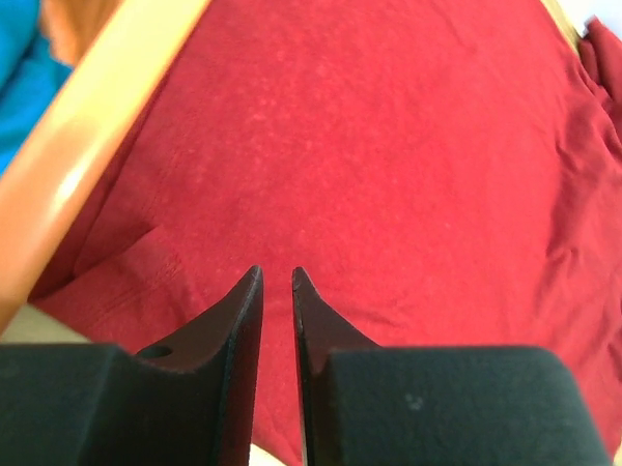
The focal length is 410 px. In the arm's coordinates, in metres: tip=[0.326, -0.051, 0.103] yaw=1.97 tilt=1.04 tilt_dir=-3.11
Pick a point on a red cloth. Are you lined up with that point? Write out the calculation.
Red cloth: pixel (401, 136)
Spot straight below the gripper: (195, 268)
Gap right in the picture ≈ 0.161 m
Gap up in the picture ≈ 0.098 m
Picture right, in the arm's axes = (cos(yaw), sin(yaw)) = (cos(1.97), sin(1.97)) = (-0.389, 0.921)
Picture up, in the arm's axes = (-sin(yaw), cos(yaw)) = (-0.921, -0.389)
Move = gap right * picture right + gap up * picture up = 0.161 * (-0.389, 0.921) + 0.098 * (-0.921, -0.389) = (-0.153, 0.110) m
New position = tip + move = (0.326, -0.051) + (-0.153, 0.110) = (0.173, 0.059) m
Length of the move = sqrt((-0.153)^2 + 0.110^2) = 0.188 m
Lined up (within 0.02 m)? 0.188 >= 0.02, so no
